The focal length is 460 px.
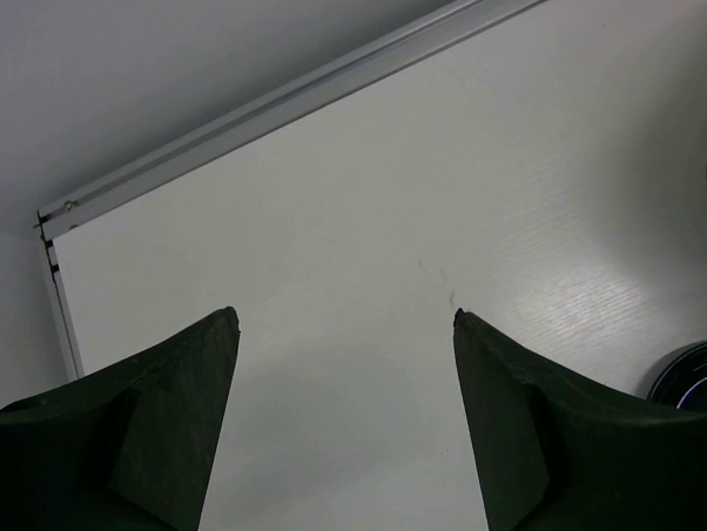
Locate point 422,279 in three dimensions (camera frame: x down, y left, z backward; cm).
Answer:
(1.2, -5.9, -39.3)

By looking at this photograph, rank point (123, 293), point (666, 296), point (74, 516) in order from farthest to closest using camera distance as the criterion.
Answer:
point (123, 293), point (666, 296), point (74, 516)

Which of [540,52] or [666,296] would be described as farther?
[540,52]

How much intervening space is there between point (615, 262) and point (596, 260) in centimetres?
1.5

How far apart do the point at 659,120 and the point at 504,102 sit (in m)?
0.127

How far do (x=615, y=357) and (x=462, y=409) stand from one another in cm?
12.6

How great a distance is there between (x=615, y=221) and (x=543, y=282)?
77 millimetres

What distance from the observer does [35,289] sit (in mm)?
539

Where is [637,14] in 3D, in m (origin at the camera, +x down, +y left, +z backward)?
(-0.219, -0.248, -0.391)

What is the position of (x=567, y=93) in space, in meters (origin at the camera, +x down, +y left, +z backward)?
(-0.150, -0.187, -0.393)

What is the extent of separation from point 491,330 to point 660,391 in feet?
0.945

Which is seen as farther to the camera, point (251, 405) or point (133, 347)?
point (133, 347)

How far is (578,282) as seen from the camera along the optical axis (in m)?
0.366

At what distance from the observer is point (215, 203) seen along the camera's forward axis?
448 mm

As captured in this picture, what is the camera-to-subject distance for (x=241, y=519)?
1.283 ft

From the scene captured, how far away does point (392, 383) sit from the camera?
1.259 ft

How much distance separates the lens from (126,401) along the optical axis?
0.080m

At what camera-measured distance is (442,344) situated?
38.1cm

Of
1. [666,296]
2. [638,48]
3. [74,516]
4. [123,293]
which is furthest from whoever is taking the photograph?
[123,293]

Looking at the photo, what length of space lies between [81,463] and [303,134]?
40.3 centimetres

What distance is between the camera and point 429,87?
421 millimetres

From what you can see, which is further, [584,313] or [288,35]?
[288,35]

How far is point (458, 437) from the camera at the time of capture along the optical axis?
0.366 metres
